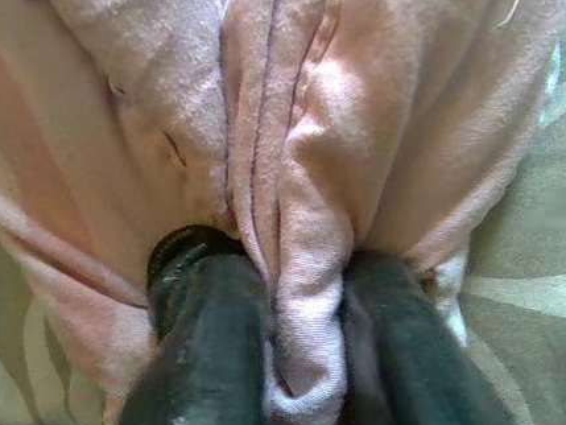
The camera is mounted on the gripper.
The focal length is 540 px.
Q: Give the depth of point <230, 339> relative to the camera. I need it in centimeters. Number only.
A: 6.4
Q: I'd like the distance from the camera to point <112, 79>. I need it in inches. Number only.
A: 3.3
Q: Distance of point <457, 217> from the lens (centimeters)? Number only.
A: 9.5
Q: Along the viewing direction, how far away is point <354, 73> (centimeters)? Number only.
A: 7.6
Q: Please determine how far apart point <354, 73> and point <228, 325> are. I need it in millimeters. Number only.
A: 39
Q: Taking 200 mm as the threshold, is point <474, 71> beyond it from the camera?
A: No
